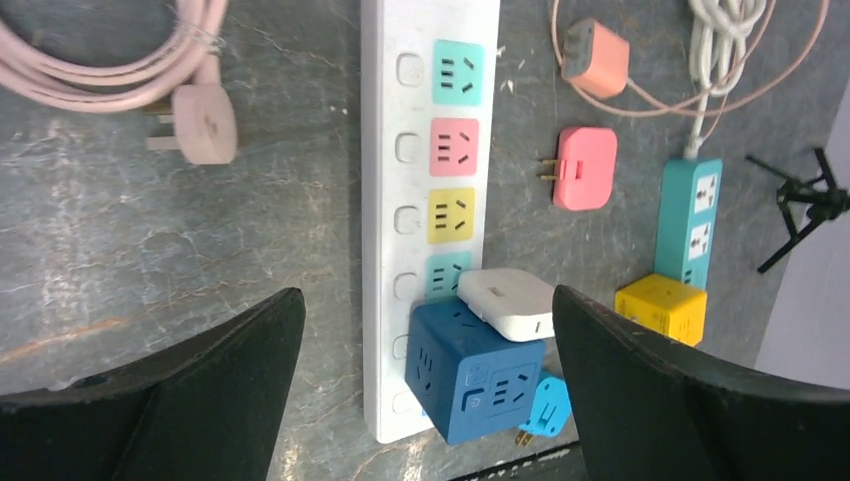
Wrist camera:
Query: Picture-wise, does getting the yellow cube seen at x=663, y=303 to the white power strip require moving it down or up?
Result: up
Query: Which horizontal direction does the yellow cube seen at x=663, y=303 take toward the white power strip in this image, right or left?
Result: left
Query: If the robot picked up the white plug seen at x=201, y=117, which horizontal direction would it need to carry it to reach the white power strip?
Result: right
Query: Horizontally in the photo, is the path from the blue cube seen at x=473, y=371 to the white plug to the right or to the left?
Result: left
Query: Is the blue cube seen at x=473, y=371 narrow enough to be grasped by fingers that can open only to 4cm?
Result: no
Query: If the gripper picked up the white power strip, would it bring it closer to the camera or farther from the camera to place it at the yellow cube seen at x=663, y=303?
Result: farther
